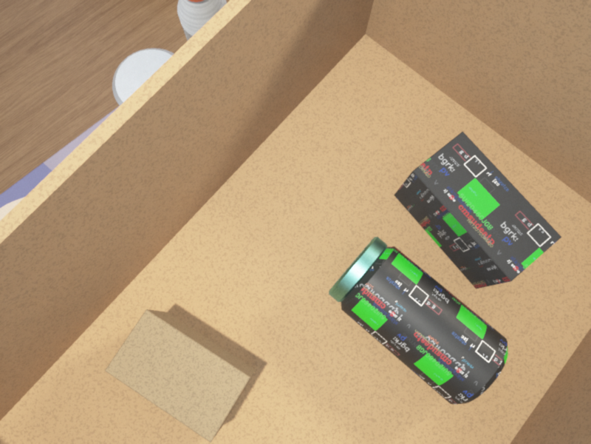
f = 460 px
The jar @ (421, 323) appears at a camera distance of 0.387 meters.
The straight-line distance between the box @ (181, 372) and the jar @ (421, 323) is 0.205 meters.
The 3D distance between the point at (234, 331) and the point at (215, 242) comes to 0.092 meters.
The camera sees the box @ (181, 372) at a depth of 0.384 meters.
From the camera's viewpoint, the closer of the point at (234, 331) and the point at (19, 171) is the point at (234, 331).
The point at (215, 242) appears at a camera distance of 0.479 meters.
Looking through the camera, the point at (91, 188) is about 0.294 meters away.
